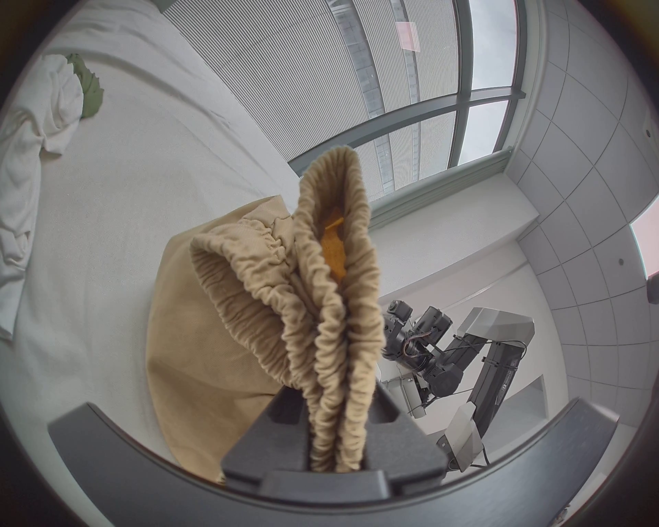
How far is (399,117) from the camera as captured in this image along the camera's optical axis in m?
1.022

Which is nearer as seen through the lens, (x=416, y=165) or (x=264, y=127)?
(x=264, y=127)

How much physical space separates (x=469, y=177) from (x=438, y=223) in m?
0.700

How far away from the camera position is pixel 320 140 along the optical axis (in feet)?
3.838

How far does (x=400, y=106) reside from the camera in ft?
3.366

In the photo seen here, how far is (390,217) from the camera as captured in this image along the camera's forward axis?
1884mm

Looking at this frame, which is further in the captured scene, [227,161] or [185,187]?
[227,161]

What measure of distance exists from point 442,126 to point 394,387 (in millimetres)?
2750

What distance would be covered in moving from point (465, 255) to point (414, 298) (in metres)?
0.885

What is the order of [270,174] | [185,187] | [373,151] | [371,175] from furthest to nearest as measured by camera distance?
[371,175], [373,151], [270,174], [185,187]

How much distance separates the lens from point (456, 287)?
208.9cm

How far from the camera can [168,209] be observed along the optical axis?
19.1cm

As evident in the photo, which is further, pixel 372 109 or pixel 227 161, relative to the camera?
pixel 372 109

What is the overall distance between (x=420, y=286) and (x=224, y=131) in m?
2.247

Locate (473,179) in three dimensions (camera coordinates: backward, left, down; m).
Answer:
(-1.650, -1.745, -1.014)

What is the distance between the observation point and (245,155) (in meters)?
0.490

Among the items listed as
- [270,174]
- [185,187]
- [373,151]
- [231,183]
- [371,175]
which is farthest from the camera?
[371,175]

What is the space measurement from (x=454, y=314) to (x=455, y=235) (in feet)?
3.631

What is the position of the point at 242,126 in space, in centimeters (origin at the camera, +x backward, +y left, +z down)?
(-55.6, 34.5, -55.2)

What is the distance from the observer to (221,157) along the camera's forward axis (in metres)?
0.355

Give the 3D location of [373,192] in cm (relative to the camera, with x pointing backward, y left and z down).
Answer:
(-168.0, -45.0, -71.4)

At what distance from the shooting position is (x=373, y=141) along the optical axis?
1171 mm

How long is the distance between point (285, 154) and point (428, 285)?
223.3cm
